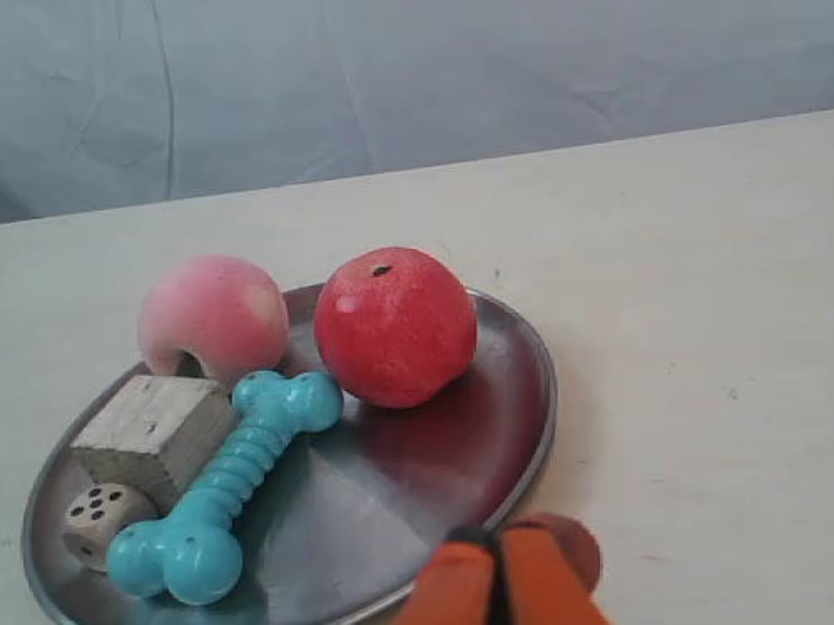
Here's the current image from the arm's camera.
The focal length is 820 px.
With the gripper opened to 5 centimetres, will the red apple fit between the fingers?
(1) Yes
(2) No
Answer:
2
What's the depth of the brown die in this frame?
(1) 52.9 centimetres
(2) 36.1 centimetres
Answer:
2
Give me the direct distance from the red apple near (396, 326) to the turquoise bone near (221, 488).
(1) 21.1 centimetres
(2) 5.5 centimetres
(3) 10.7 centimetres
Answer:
3
